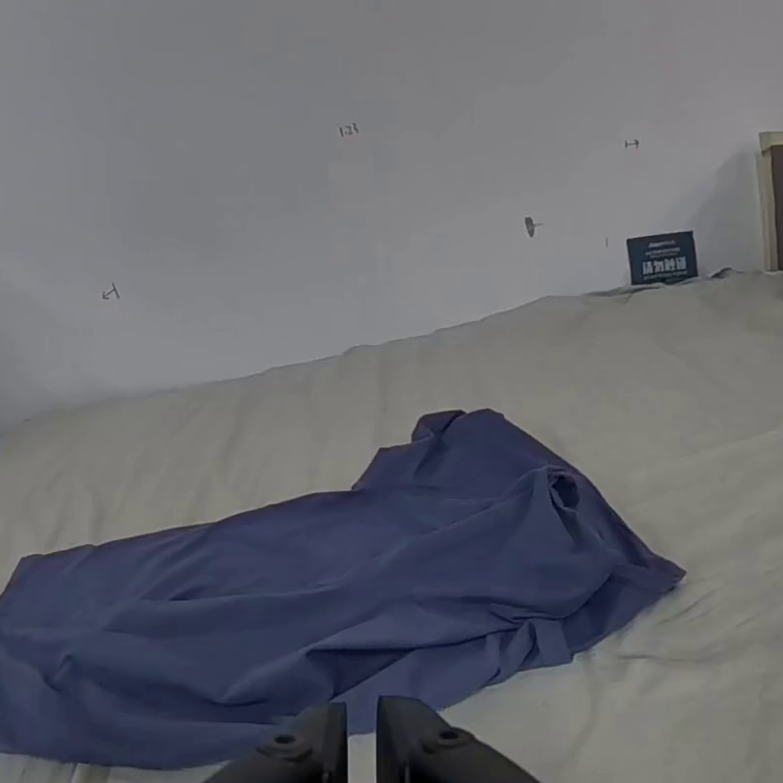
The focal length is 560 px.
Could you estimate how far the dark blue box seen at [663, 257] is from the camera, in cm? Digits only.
112.0
